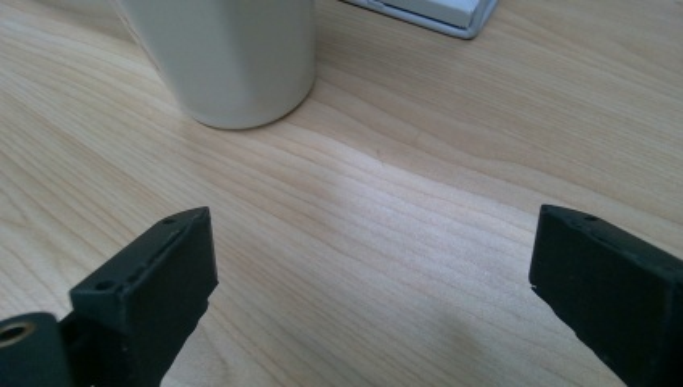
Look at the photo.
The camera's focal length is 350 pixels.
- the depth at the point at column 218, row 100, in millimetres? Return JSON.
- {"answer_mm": 140}
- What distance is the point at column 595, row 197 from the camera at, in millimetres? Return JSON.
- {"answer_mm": 140}
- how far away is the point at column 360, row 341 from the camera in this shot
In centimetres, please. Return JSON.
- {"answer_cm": 11.4}
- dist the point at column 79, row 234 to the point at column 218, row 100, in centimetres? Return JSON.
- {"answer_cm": 7.4}
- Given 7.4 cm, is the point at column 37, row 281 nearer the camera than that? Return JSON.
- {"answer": false}
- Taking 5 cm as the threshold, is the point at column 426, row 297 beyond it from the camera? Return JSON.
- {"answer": true}
